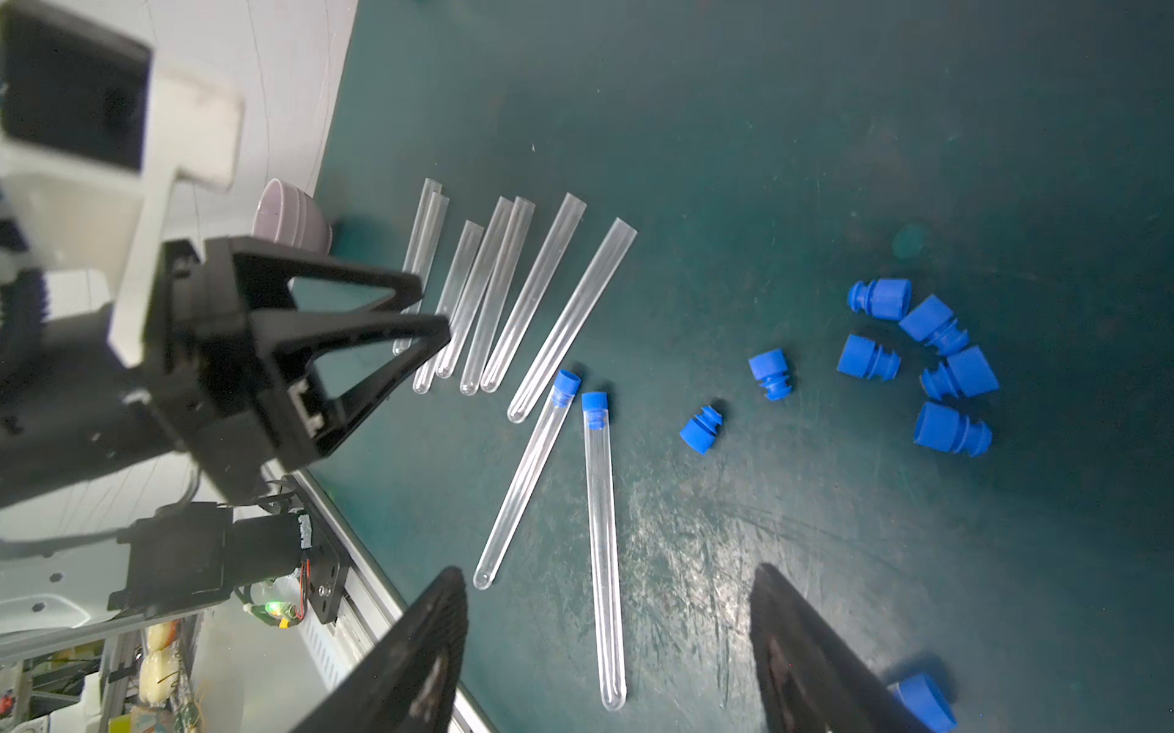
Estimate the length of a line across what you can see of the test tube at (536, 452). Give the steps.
Real size ≈ 17.1 cm
Opposite edges: (478, 588), (571, 372)
Size in the image = √((571 - 478)² + (588 - 372)²) = 235 px
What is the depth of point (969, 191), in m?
0.171
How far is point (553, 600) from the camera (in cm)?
26.6
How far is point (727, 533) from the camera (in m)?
0.209
